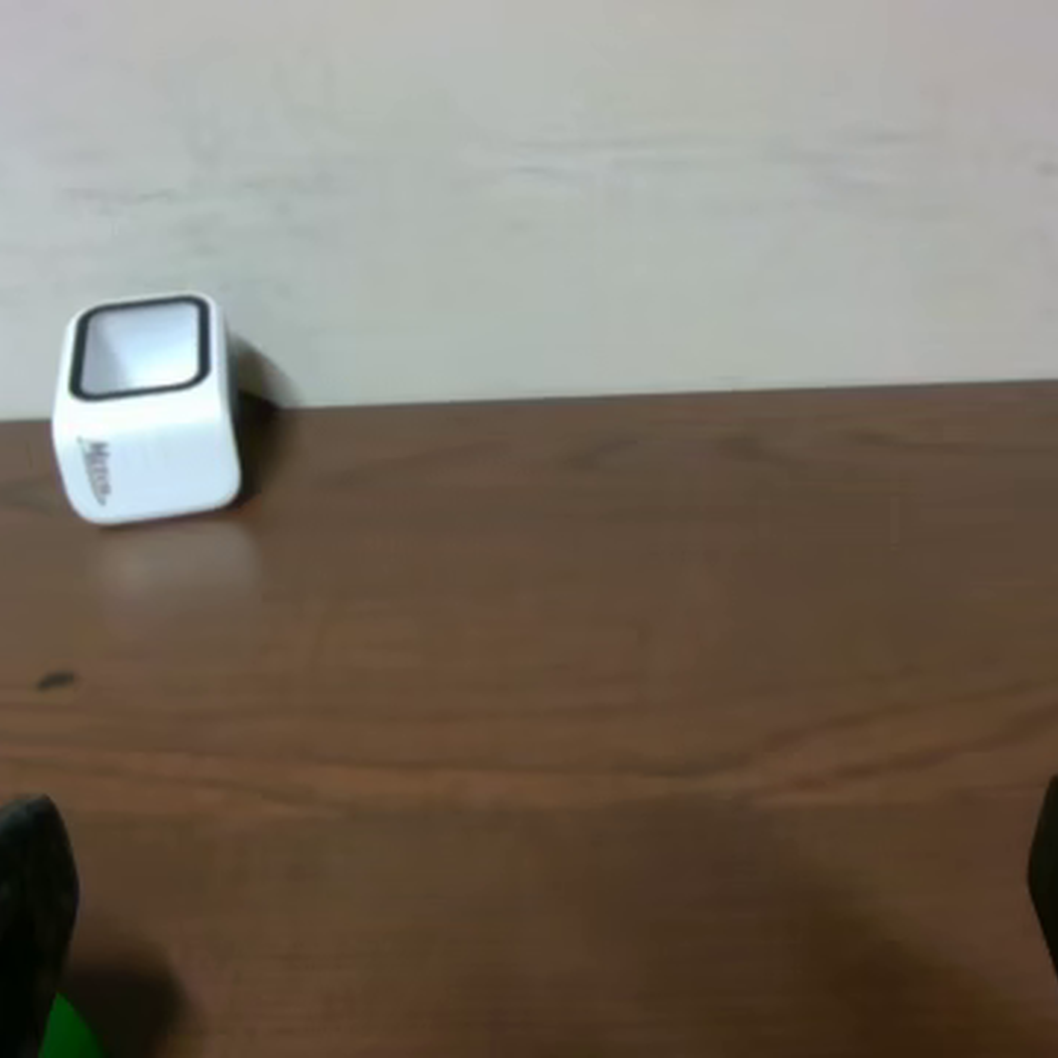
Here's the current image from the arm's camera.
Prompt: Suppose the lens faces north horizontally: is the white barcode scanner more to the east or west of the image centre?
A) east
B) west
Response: B) west

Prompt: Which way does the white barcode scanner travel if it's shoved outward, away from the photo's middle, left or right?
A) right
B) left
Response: B) left

